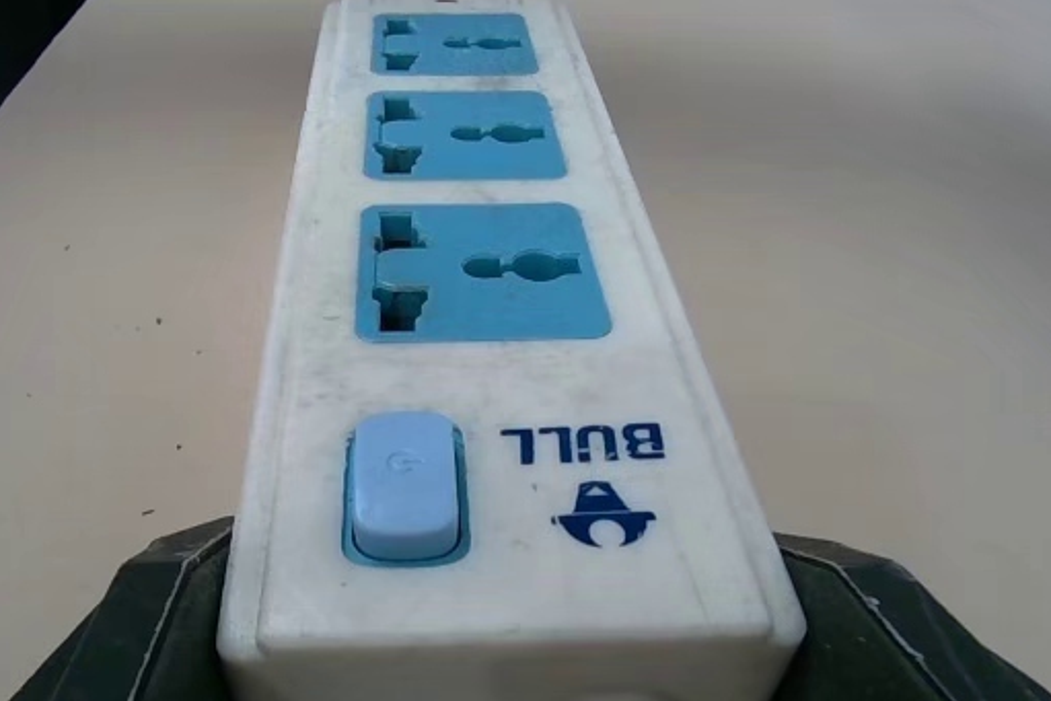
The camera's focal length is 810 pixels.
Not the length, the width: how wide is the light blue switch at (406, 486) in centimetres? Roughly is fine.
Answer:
around 1 centimetre
